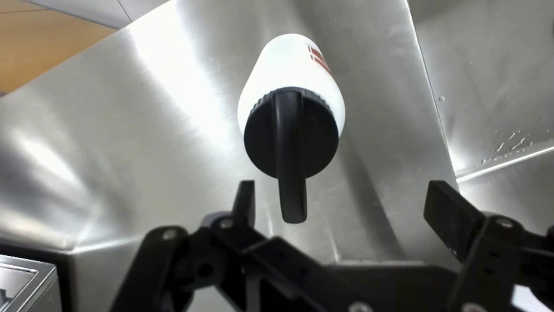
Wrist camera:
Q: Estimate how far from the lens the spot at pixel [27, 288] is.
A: 574 mm
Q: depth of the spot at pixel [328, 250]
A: 606 mm
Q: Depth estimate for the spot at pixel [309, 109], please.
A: 209 mm
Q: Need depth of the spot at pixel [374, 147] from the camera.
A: 501 mm
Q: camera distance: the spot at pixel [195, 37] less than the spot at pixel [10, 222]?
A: Yep
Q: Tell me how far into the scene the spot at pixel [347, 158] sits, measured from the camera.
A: 512 mm
